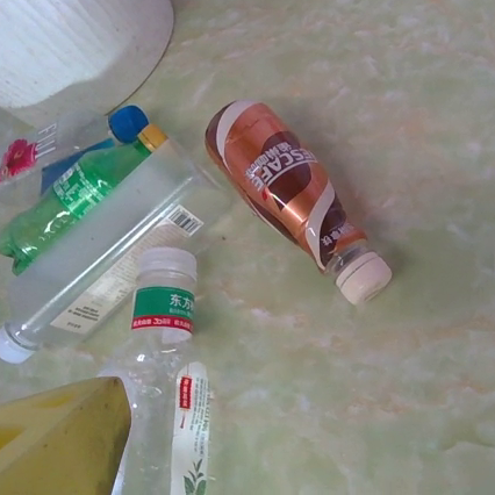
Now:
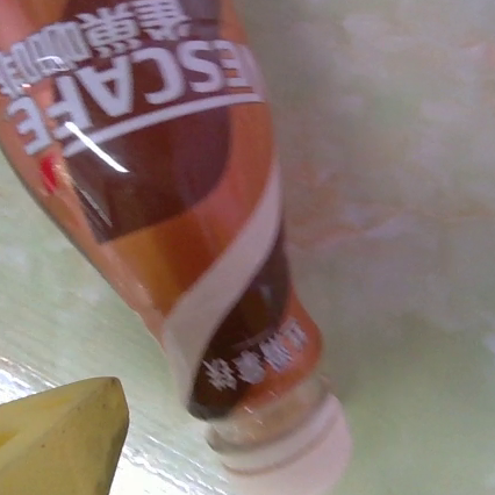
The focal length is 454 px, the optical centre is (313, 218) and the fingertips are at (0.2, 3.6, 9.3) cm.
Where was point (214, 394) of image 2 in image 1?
[326, 249]
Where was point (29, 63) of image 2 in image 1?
[255, 167]
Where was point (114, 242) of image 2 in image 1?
[284, 207]
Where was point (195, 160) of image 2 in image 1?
[301, 177]
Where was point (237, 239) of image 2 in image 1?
[320, 197]
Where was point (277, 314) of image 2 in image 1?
[340, 219]
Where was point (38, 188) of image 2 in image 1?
[261, 202]
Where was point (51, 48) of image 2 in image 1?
[260, 161]
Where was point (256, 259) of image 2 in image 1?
[328, 202]
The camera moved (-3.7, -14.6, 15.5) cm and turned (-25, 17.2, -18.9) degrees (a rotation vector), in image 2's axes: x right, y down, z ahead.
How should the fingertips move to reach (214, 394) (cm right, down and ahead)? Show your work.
Match in image 1: (326, 249)
Lens distortion: small
Corrected for the turn = (326, 249) rotated by (25, -17.2, 18.9) degrees = (206, 20)
Shift in y = 20 - 394 = -374 px
Pixels from centre = 20 - 218 = -198 px
Depth = (focal length * move down - pixels from centre * move ahead) / shift = (454 * (-14.6) - (-198) * 15.5) / (-374) = (-6628.4 - (-3069)) / (-374) = -3559.4 / (-374) = 9.5 cm
Right of the camera = (x - centre x) * depth / focal length = (214 - 313) * 9.5 / 454 = -2.1 cm
Down from the camera = (y - centre y) * depth / focal length = (394 - 218) * 9.5 / 454 = 3.7 cm
Offset = (right, down, depth) - fingertips = (-2.1, 3.7, 9.5) - (0.2, 3.6, 9.3) = (-2.3, 0.1, 0.2) cm
Between the fingers? maybe
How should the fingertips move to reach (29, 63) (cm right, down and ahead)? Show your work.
Match in image 1: (255, 167)
Lens distortion: small
Corrected for the turn = (255, 167) rotated by (25, -17.2, 18.9) degrees = (147, -122)
Shift in y = -122 - 63 = -185 px
Pixels from centre = -122 - 218 = -340 px
Depth = (focal length * move down - pixels from centre * move ahead) / shift = (454 * (-14.6) - (-340) * 15.5) / (-185) = (-6628.4 - (-5270)) / (-185) = -1358.4 / (-185) = 7.3 cm
Right of the camera = (x - centre x) * depth / focal length = (29 - 313) * 7.3 / 454 = -4.6 cm
Down from the camera = (y - centre y) * depth / focal length = (63 - 218) * 7.3 / 454 = -2.5 cm
Offset = (right, down, depth) - fingertips = (-4.6, -2.5, 7.3) - (0.2, 3.6, 9.3) = (-4.8, -6.1, -2.0) cm
Between the fingers? no
